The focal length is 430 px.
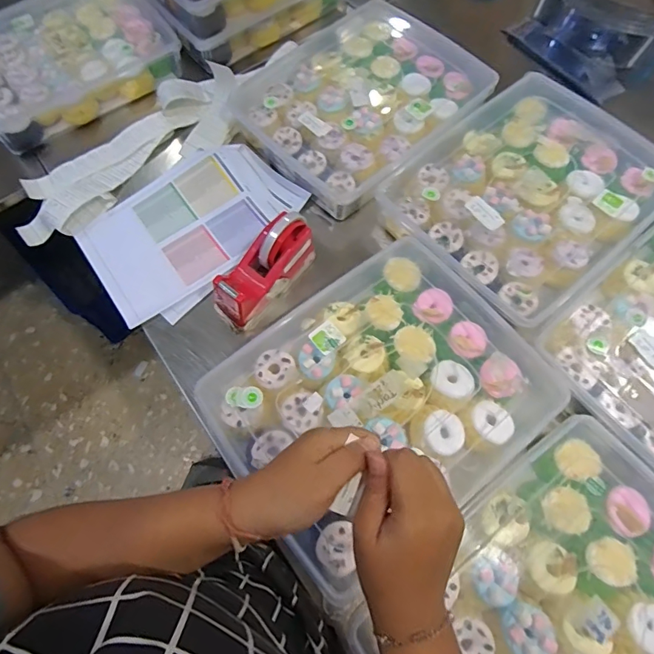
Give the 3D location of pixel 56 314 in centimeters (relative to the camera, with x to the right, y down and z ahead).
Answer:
(-91.9, -4.3, 136.6)

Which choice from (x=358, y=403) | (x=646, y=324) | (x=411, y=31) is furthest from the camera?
(x=411, y=31)

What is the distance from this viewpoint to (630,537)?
51.0 cm

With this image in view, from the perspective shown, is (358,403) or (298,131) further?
(298,131)

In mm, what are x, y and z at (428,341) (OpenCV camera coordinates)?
(125, 17, 567)

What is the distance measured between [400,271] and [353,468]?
0.354 metres

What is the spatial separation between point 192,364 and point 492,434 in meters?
0.401

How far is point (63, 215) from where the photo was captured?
624mm

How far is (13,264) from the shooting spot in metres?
1.321

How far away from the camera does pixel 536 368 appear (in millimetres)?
550

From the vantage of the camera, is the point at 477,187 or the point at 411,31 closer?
the point at 477,187

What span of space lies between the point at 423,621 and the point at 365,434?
0.384ft

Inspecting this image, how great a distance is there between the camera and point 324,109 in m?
0.700

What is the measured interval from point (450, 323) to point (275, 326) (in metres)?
0.227

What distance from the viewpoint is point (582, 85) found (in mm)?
864

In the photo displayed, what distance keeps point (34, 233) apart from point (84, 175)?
128 mm

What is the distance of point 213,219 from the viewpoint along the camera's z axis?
26.36 inches

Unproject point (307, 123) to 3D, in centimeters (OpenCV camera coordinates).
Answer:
(-3.4, -32.1, 66.5)

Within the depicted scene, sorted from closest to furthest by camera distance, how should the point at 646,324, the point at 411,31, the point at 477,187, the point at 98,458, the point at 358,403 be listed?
the point at 358,403 → the point at 646,324 → the point at 477,187 → the point at 411,31 → the point at 98,458

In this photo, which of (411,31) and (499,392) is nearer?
(499,392)

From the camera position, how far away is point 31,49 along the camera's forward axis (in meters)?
0.719

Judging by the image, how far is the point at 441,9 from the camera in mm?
1048

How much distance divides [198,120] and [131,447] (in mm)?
965
